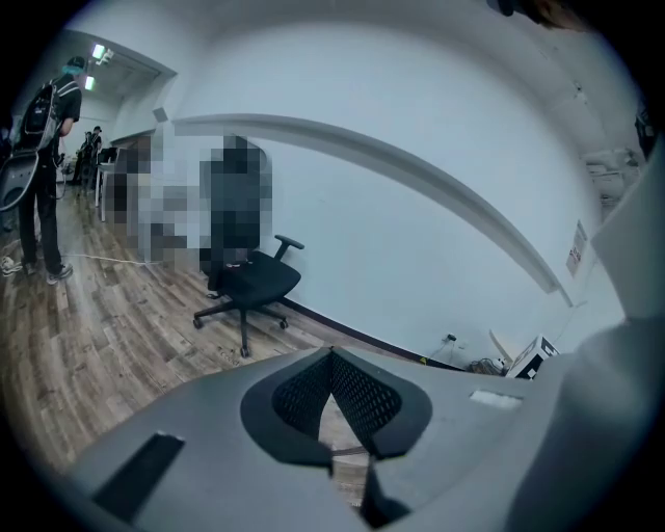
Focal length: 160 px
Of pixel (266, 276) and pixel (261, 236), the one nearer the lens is pixel (266, 276).
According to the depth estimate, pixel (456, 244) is 39.9 inches from the camera.
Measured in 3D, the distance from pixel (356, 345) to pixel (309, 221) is 44.8 inches.
